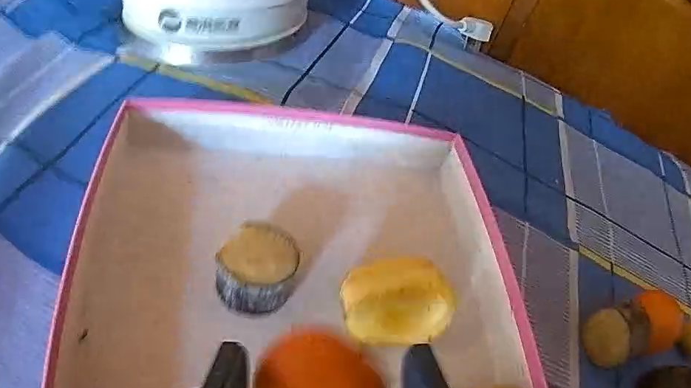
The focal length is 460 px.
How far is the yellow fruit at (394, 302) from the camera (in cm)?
19.4
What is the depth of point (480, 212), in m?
0.224
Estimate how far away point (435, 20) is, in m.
0.425
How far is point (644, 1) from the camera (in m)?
0.324
